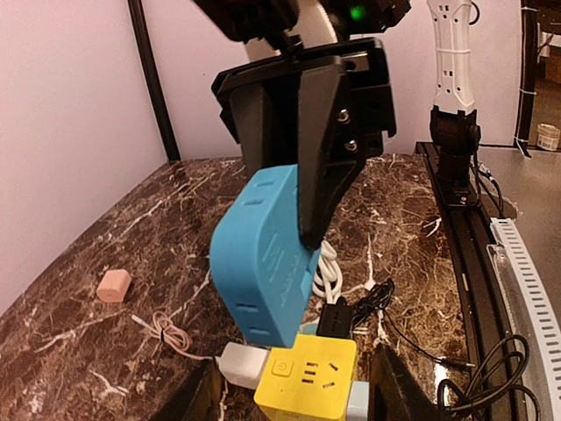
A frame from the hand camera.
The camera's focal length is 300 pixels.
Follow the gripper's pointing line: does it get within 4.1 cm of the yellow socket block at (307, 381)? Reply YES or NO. NO
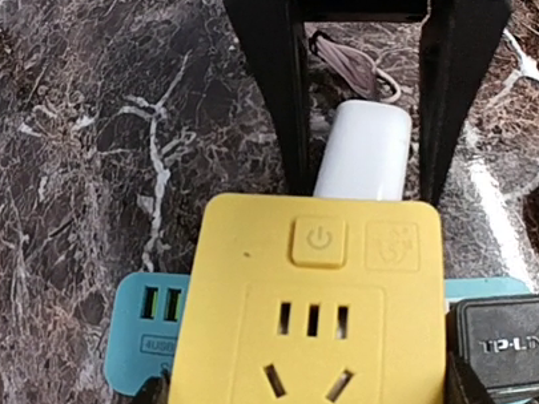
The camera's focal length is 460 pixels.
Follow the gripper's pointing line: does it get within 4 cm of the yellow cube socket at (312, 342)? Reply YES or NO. YES
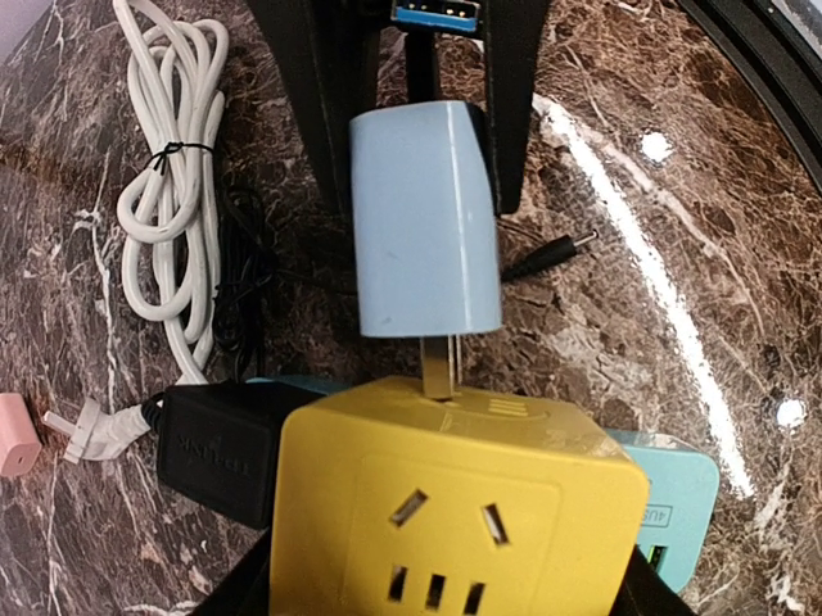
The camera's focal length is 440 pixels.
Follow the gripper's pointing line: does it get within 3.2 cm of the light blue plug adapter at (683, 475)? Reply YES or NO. NO
